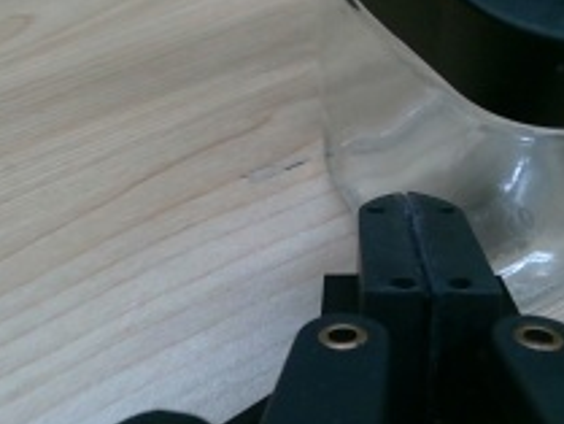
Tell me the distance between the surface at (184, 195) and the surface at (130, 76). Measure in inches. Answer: 2.2
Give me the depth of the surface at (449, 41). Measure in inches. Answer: 3.2
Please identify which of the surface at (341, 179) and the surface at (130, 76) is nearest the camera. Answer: surface at (341, 179)
